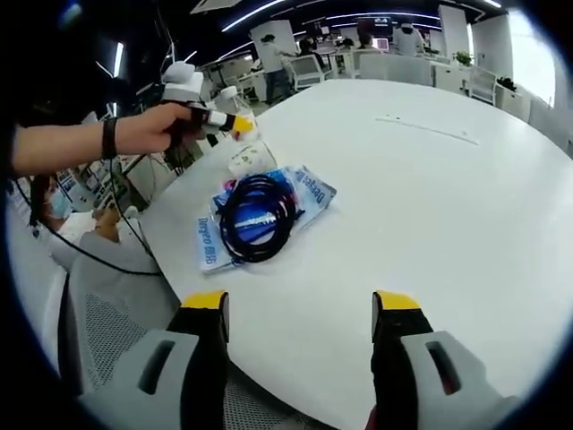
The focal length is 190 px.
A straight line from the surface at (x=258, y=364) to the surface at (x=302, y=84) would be 306.9 centimeters long.
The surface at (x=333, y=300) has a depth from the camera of 17.9 centimeters.
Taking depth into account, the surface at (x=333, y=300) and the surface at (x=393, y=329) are 12.6 centimeters apart.
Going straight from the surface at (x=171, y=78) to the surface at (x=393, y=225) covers 39.6 centimeters.
